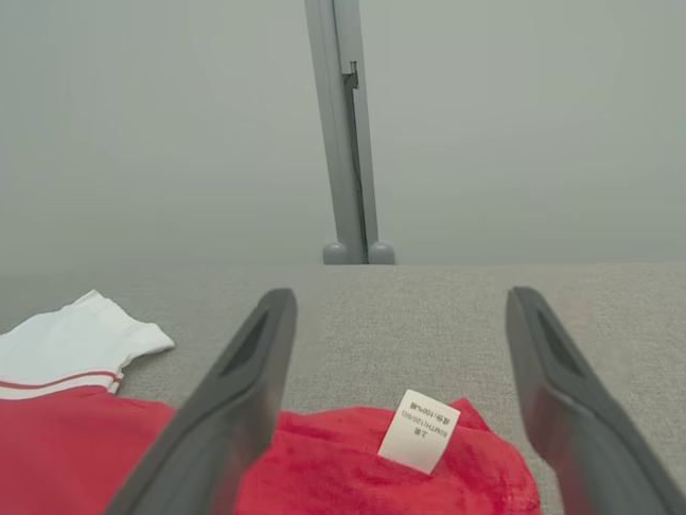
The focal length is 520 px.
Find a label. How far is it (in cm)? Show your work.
Position in the image: (420, 431)
Endpoints: (405, 465), (433, 400)
Apparent size = √((433 - 405)² + (465 - 400)²) = 71 px
Physical size ≈ 3.0 cm
Distance from the camera = focal length · physical size / apparent size = 520 · 3.0 / 71 = 22.0 cm
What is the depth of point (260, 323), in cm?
9.4
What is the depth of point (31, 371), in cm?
33.3
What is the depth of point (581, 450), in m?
0.07
